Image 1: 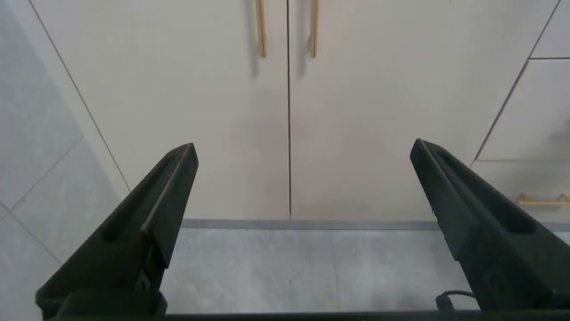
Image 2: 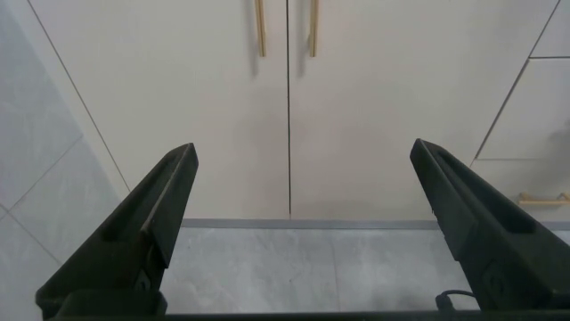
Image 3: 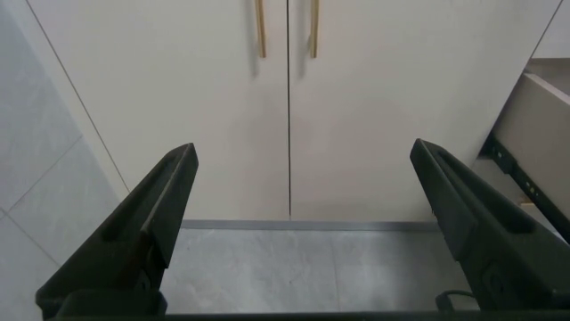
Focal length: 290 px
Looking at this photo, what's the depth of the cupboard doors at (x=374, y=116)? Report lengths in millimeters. 556
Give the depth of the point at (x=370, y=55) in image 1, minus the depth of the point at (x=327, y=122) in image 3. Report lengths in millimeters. -85
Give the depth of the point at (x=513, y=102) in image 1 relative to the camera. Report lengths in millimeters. 538
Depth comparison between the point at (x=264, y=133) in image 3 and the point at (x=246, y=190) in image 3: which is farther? point at (x=246, y=190) in image 3
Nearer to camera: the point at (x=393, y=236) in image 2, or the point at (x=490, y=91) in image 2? point at (x=490, y=91) in image 2
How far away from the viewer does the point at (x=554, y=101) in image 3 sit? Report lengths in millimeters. 439
